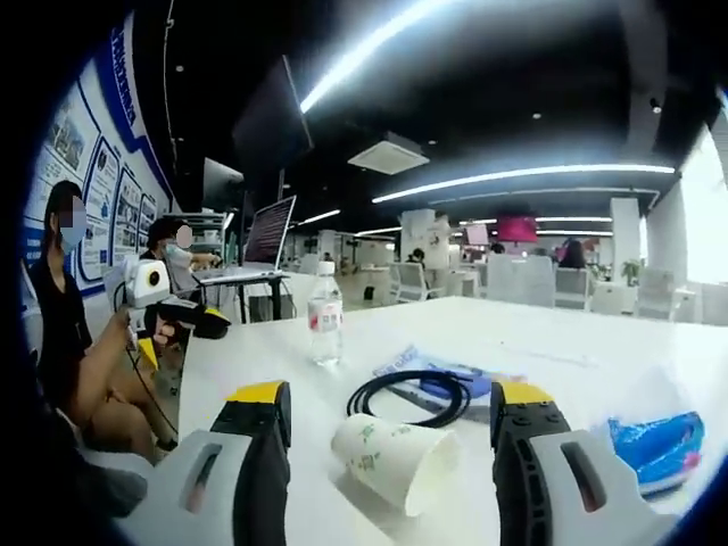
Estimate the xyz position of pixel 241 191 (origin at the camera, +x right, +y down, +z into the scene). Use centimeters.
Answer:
(-108.8, -63.2, 146.7)

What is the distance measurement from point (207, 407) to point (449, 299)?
1.070 m

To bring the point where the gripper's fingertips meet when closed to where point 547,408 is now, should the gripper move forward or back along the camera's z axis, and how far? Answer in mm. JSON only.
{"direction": "back", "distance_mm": 56}

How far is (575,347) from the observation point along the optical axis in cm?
42.4

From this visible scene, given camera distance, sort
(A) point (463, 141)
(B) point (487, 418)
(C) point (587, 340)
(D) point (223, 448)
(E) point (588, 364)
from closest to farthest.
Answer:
(D) point (223, 448) → (B) point (487, 418) → (E) point (588, 364) → (C) point (587, 340) → (A) point (463, 141)

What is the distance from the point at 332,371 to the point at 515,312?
736 mm

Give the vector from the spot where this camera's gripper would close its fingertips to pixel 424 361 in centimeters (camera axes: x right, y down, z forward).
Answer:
(4.9, 8.5, 25.6)

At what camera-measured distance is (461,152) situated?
3.442m

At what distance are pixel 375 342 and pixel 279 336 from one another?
0.235 metres

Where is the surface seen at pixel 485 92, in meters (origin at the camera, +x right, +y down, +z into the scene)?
(1.057, -2.023, 1.922)

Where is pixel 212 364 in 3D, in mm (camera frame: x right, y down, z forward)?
(-315, 156, 325)

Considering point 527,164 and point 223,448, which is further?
point 527,164

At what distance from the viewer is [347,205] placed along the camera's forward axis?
5634mm

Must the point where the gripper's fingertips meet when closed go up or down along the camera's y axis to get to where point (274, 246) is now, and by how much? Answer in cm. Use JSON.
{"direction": "up", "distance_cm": 15.2}

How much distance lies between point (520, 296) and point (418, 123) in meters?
2.625

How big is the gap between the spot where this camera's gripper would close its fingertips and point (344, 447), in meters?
0.085

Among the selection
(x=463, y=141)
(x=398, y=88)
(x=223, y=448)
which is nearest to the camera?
(x=223, y=448)

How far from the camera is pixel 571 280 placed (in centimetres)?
213.0

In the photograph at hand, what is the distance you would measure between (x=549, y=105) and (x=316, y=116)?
2.919 m

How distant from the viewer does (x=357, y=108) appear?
2.458 metres

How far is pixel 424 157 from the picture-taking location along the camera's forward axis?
342.8 cm

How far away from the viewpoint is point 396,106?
2.417 meters

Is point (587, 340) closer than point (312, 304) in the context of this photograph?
No

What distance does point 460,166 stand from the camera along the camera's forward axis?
3916mm

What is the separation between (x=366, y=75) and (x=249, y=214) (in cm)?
185.5

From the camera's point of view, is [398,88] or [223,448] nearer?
[223,448]

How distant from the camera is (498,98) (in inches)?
77.20
